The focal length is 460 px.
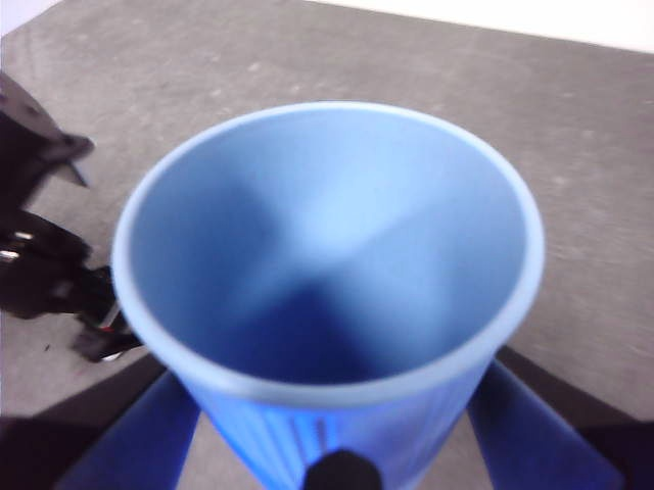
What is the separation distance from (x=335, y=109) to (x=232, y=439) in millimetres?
73

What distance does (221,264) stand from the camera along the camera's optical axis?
0.372 feet

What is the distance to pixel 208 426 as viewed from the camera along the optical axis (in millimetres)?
334

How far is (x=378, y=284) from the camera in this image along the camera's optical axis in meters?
0.13

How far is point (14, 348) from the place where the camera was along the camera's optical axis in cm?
38.2

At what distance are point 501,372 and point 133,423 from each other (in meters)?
0.08

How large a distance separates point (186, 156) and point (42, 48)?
0.77m

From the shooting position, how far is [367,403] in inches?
2.34

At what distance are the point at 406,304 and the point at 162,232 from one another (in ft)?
0.23

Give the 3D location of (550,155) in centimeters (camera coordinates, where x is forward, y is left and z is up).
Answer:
(47.9, -22.3, 9.1)

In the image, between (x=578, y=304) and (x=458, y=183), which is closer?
(x=458, y=183)

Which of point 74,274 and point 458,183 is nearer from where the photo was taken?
point 458,183

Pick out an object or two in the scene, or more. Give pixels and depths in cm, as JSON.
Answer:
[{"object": "empty cup", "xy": [327, 277], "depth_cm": 13.6}]

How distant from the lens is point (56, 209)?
478mm

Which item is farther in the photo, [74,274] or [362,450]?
[74,274]

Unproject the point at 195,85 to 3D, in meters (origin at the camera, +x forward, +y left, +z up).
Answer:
(0.602, 0.181, 0.206)

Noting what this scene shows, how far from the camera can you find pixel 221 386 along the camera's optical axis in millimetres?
61

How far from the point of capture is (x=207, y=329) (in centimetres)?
11.1
